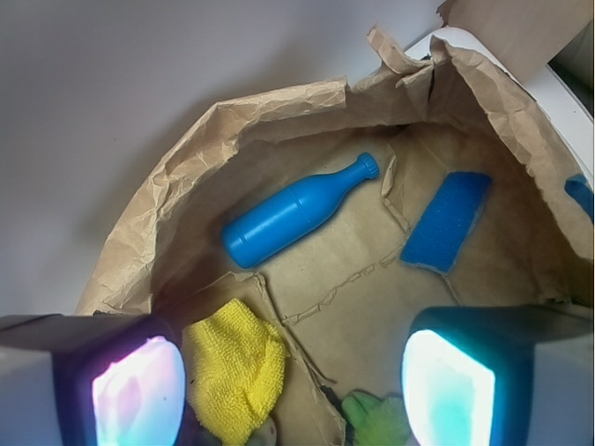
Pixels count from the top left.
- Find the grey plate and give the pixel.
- I don't see the grey plate anywhere in the frame.
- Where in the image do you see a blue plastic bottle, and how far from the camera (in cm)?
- x=289, y=214, 19 centimetres
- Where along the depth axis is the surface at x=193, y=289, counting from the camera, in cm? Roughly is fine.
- 22 centimetres
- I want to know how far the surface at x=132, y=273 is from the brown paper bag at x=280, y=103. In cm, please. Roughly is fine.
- 10 centimetres
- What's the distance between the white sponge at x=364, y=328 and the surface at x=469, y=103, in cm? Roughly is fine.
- The camera can't see the white sponge from here.
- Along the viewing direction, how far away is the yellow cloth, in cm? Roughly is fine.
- 18 centimetres
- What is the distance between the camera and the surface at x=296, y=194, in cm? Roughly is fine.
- 19 centimetres
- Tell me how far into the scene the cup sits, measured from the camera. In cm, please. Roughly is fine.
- I don't see the cup anywhere in the frame.
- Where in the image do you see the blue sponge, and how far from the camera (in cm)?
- x=448, y=222, 18 centimetres
